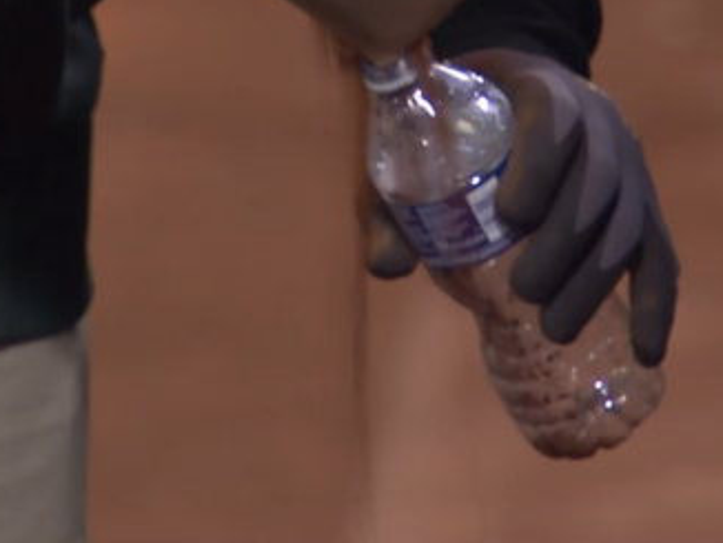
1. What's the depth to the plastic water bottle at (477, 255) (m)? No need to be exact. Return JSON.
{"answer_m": 0.85}
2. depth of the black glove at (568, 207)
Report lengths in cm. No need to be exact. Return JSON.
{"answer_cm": 87}
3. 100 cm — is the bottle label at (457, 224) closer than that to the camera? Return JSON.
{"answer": true}
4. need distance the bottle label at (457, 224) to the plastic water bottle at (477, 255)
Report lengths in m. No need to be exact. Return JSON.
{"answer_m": 0.02}
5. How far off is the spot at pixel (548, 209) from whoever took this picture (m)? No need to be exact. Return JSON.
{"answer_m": 0.87}
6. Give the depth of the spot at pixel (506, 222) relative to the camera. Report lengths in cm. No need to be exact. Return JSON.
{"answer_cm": 85}
